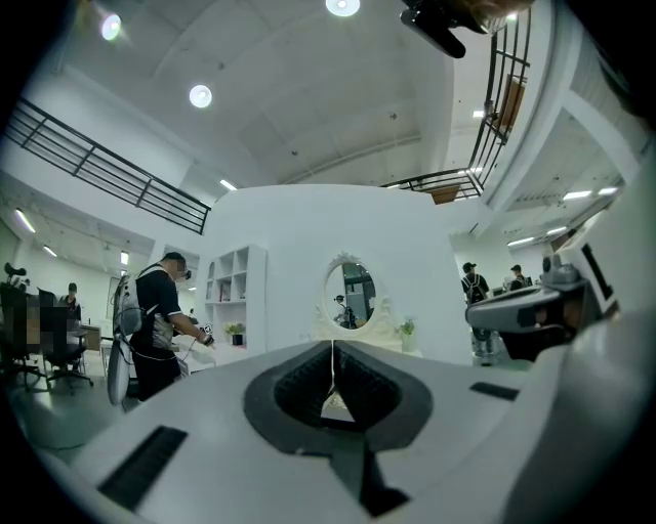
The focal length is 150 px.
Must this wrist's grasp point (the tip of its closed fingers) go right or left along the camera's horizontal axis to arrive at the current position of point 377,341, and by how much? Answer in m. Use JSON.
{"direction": "right", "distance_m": 0.351}

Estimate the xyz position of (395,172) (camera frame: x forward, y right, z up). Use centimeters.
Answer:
(534.8, 258.1, 360.8)

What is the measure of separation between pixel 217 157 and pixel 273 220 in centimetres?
372.7

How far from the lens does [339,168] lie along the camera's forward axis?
514.8cm

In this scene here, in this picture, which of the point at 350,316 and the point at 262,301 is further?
the point at 262,301

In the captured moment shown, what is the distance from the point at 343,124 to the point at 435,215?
4.51 m

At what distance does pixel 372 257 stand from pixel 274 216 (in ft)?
4.78

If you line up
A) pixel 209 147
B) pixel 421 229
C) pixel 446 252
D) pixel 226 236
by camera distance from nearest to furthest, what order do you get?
pixel 446 252 → pixel 421 229 → pixel 226 236 → pixel 209 147

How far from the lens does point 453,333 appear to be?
0.88 m

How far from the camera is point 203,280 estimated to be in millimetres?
2307

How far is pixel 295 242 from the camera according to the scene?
169.5 centimetres

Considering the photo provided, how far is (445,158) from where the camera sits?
11.551 ft

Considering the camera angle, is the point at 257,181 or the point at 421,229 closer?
the point at 421,229

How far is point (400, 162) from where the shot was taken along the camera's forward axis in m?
4.89

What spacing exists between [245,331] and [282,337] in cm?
56.2

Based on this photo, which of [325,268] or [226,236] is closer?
[325,268]

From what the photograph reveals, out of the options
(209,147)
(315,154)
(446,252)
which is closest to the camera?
(446,252)

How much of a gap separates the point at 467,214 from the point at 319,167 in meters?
4.87

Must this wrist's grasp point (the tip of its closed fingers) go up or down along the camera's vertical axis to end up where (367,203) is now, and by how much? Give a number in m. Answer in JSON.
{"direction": "up", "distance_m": 0.657}

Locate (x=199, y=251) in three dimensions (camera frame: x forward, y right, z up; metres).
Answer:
(2.846, -2.940, 0.259)

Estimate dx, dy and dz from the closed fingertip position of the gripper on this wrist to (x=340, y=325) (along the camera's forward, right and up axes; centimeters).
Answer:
(113.9, 8.2, -48.6)

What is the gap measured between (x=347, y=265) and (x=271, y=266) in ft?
3.09

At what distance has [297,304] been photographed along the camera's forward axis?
1.47 m

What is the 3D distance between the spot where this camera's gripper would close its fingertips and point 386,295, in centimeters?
115.2

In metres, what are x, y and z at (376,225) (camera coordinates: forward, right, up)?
(1.362, 0.427, 0.342)

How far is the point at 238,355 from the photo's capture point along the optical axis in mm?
1161

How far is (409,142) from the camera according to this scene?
4.20 meters
